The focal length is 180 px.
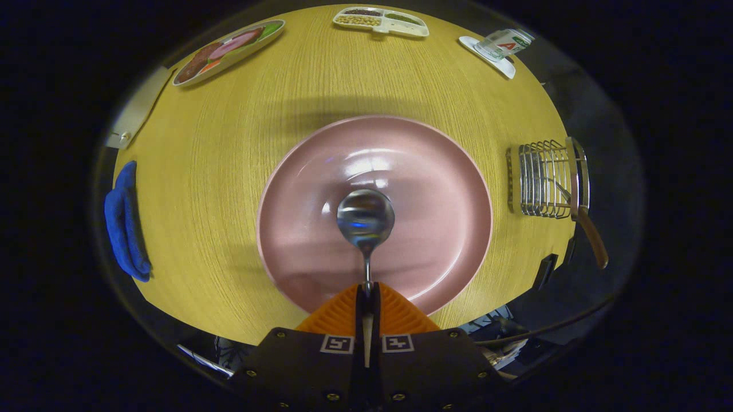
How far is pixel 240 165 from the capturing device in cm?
13.5

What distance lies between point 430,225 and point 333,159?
0.109m

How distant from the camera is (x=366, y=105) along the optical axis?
0.153 m

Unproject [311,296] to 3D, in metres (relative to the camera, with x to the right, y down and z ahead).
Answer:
(-0.052, 0.087, 0.136)

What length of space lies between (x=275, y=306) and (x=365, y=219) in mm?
151

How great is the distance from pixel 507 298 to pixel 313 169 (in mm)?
369

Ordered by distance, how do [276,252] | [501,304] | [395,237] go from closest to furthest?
[276,252], [395,237], [501,304]

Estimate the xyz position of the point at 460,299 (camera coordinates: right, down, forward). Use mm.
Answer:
(116, 136, 193)

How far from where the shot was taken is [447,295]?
16.8 cm

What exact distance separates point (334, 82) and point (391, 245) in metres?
0.198

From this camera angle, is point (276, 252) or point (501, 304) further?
point (501, 304)

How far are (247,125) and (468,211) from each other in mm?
243

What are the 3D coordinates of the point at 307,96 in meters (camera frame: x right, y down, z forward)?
(-0.063, -0.128, 0.141)

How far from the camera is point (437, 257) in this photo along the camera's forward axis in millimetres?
172

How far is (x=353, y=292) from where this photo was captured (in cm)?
12.5

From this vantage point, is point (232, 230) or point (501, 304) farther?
point (501, 304)

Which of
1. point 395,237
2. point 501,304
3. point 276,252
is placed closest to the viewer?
point 276,252

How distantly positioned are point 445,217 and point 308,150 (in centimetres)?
13.9

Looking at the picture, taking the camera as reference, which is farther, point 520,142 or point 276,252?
point 520,142

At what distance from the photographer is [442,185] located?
0.162 m

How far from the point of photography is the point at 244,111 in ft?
0.421

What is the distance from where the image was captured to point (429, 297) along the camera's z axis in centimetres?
17.1

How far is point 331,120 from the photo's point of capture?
0.148m
